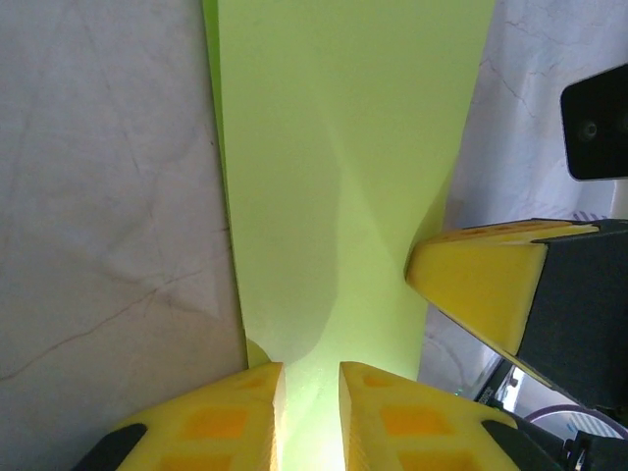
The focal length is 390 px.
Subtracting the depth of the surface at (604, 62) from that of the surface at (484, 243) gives -7.8 inches.
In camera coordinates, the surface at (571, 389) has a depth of 4.6 inches.
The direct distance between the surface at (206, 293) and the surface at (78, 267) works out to 0.9 inches.
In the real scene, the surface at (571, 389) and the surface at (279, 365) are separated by 3.8 inches, point to point.
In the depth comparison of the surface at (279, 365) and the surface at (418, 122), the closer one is the surface at (279, 365).
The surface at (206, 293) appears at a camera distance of 2.8 inches.
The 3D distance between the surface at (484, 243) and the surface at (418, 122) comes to 1.7 inches.
